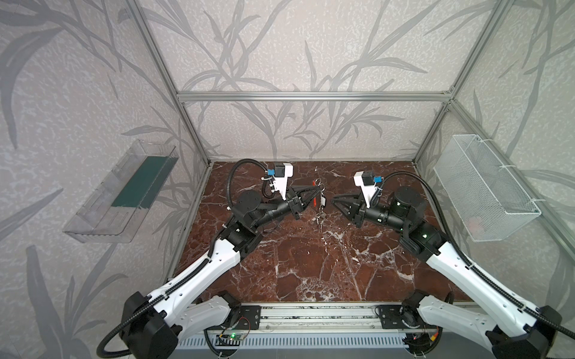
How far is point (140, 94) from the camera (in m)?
0.784
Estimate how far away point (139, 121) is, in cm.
78.0
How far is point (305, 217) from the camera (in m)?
1.014
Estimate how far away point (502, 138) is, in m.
0.756
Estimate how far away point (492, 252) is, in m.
0.792
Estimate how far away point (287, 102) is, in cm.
102.0
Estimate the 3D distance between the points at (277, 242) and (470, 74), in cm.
104.1
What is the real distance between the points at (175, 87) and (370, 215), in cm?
93.7
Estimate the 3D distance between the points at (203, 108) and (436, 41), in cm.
100.5
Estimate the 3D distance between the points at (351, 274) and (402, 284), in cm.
19.1
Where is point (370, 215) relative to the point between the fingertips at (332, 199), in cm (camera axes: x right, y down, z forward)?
9.1, 3.8, -6.1
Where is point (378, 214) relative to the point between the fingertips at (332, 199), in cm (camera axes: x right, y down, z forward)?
10.9, 3.2, -7.0
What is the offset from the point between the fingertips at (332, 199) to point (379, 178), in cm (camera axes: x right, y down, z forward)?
10.3, -6.0, -9.4
